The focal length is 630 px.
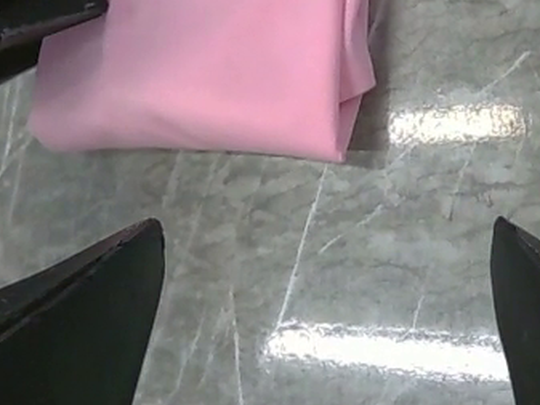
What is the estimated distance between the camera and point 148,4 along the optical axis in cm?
39.0

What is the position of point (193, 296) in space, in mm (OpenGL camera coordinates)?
(-46, -58, -402)

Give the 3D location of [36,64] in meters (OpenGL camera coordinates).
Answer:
(-0.160, 0.096, -0.448)

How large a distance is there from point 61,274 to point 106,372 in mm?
22

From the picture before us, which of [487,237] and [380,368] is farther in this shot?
[380,368]

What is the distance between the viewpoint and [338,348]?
34.2 centimetres

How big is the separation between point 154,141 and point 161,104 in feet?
0.109

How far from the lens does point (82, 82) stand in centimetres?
40.3

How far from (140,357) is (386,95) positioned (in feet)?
0.728

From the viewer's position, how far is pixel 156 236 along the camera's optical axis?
151 millimetres

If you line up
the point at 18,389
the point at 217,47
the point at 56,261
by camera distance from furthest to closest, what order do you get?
1. the point at 56,261
2. the point at 217,47
3. the point at 18,389

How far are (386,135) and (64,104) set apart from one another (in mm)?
210

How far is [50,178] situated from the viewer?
48.2 centimetres

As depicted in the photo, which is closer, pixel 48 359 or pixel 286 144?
pixel 48 359

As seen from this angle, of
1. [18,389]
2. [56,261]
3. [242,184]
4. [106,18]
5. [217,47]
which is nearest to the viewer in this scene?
[18,389]

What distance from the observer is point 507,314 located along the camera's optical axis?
0.128 m

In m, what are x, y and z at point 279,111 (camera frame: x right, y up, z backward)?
(0.005, 0.047, -0.321)

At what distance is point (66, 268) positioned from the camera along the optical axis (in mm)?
115

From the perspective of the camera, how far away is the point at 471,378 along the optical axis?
0.299 metres

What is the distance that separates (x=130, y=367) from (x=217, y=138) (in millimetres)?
226

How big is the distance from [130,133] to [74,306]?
0.288 metres

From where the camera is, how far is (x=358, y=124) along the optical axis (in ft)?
1.093

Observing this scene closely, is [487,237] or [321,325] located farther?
[321,325]
